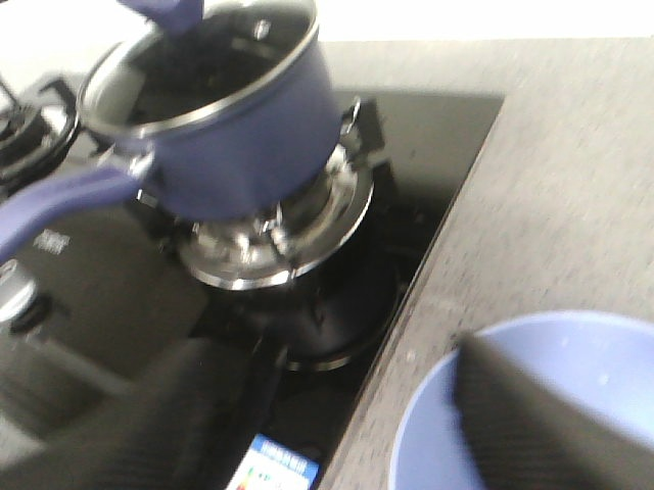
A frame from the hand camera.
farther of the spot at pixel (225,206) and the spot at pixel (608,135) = spot at pixel (608,135)
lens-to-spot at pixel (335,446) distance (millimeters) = 287
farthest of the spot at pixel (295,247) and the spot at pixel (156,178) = spot at pixel (295,247)
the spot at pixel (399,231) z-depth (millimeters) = 379
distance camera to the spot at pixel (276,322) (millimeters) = 355
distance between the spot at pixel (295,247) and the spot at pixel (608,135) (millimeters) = 255
